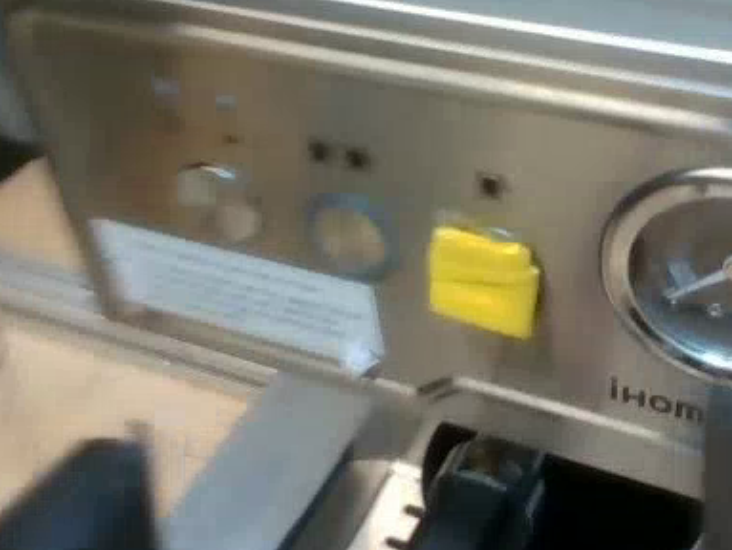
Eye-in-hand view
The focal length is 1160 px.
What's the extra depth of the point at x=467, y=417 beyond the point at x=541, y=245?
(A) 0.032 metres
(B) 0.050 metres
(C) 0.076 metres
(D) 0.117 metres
(A)

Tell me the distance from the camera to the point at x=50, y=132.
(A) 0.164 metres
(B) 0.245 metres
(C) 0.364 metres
(B)

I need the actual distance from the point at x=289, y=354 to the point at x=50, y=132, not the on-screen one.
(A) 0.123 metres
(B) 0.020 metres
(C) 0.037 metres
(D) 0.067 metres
(D)

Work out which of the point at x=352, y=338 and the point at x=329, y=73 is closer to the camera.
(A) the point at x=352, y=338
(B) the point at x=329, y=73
(B)

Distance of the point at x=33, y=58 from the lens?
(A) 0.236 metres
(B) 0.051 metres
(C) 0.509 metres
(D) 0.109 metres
(A)

